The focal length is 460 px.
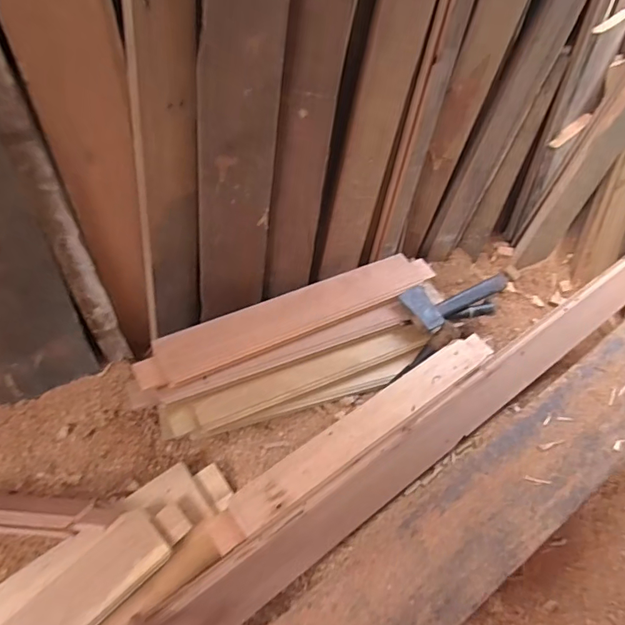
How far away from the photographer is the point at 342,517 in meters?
0.832

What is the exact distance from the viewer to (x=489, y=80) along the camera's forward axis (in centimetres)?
101.4

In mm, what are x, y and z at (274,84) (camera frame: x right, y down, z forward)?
(-62, -367, 759)

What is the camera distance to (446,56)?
0.914 meters

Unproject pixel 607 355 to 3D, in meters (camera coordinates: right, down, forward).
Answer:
(0.610, 0.090, 0.937)

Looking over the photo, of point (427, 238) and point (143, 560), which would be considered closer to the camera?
point (143, 560)

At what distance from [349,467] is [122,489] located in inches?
17.43

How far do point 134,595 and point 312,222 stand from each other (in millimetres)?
768

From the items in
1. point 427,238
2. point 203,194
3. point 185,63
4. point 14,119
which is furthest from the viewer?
point 427,238

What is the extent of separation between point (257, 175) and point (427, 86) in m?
0.400

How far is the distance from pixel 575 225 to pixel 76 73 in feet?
4.600

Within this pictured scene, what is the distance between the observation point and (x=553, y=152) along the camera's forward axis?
1.278 metres

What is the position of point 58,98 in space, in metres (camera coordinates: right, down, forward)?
(-0.349, -0.293, 0.649)

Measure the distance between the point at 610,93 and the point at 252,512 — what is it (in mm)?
1398

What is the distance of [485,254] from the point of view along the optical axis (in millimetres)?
1467

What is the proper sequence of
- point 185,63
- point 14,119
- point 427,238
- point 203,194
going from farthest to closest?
1. point 427,238
2. point 203,194
3. point 185,63
4. point 14,119

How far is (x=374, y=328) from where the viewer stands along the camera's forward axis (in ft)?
3.344

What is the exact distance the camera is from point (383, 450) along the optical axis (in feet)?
2.807

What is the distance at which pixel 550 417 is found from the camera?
866mm

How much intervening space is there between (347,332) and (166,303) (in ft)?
1.248

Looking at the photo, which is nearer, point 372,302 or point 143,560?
point 143,560

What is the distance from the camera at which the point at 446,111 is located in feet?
3.388
